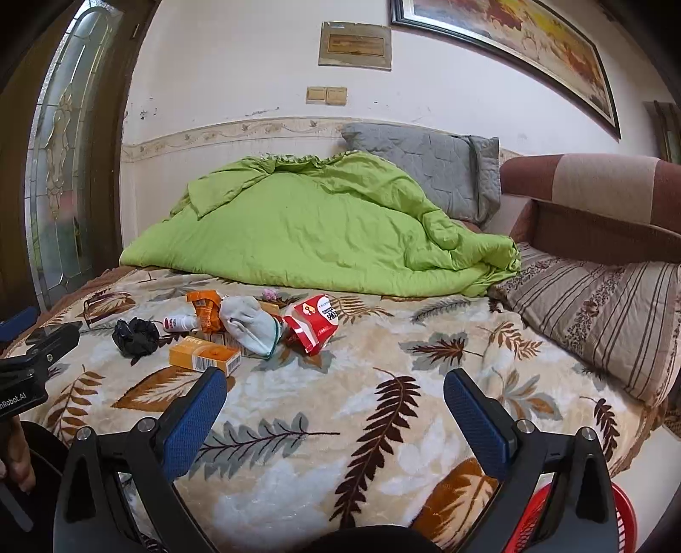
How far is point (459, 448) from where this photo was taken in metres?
0.222

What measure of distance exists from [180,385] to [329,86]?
118.8cm

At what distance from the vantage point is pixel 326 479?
19.7 centimetres

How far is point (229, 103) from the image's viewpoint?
87.7 centimetres

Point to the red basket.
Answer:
(628, 515)

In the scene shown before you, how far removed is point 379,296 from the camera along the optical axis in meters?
0.645

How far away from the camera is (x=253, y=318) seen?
0.361 m

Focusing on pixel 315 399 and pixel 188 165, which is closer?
pixel 315 399

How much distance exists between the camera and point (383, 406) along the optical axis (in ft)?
0.951

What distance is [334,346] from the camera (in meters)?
0.422

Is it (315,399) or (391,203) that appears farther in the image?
(391,203)

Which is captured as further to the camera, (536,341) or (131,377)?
(536,341)

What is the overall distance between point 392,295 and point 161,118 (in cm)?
136.2

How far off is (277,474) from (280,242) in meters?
0.619

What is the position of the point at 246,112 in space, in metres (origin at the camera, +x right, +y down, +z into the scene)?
(-0.396, -0.798, 0.900)

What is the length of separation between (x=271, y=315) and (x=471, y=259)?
56.6 centimetres

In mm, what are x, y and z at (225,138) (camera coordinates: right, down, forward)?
(-491, -690, 935)

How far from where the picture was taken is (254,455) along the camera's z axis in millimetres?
212
